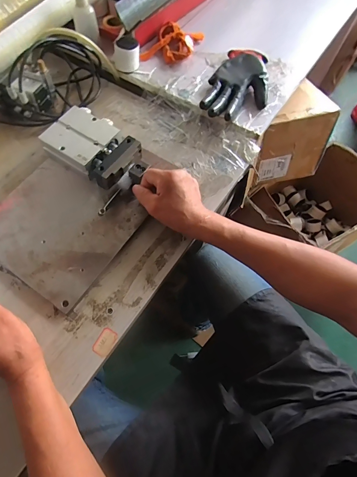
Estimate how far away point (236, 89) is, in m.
0.537
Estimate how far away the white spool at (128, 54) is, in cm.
58.2
